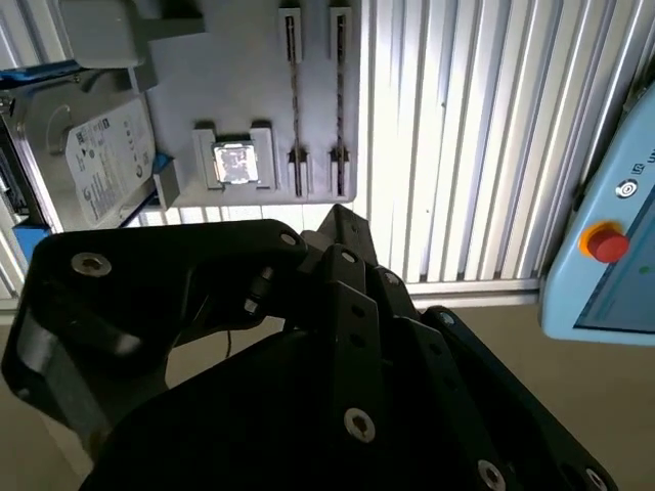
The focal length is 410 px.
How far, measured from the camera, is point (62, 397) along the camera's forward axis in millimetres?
70

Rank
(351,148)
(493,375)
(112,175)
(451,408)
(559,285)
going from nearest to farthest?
(451,408)
(493,375)
(112,175)
(351,148)
(559,285)

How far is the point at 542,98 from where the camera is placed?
1.106 ft

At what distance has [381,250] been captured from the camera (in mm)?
410

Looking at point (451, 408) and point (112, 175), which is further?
point (112, 175)

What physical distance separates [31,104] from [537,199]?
39.8cm

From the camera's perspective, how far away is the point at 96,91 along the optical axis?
0.254 m

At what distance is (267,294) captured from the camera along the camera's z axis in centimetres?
10.7

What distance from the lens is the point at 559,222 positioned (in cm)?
40.0

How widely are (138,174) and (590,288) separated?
0.422 meters

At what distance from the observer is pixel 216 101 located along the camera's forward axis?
324 millimetres

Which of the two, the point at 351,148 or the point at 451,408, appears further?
the point at 351,148

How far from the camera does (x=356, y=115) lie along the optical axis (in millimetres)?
335

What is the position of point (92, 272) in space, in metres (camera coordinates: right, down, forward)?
(-0.043, 0.005, 0.073)

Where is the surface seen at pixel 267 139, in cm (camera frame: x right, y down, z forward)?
(-4.9, -8.7, 33.3)

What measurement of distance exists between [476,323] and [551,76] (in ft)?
0.877

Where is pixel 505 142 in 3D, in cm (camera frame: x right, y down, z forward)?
(15.8, -9.0, 35.6)

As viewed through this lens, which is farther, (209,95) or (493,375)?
(209,95)

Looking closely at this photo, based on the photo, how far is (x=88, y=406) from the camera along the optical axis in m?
0.066

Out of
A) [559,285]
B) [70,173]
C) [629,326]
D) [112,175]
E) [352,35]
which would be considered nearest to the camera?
[70,173]

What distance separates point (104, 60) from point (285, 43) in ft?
0.466

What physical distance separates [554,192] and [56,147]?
0.398m

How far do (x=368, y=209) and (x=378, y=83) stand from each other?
0.113 metres
